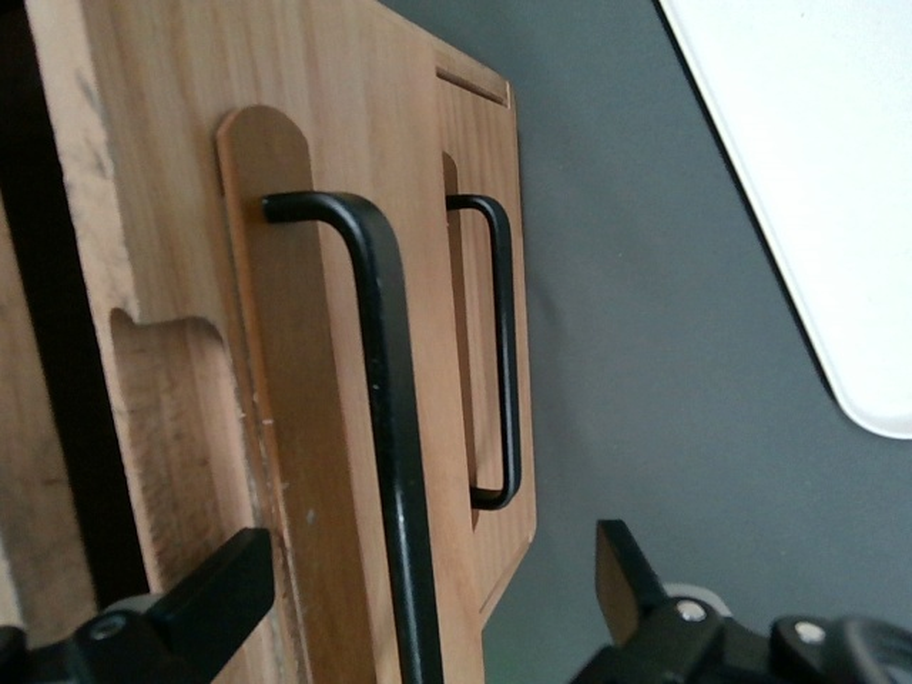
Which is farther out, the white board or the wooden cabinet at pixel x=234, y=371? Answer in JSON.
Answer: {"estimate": "white board"}
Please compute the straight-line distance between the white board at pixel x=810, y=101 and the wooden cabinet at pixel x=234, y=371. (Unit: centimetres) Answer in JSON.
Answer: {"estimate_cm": 33.7}
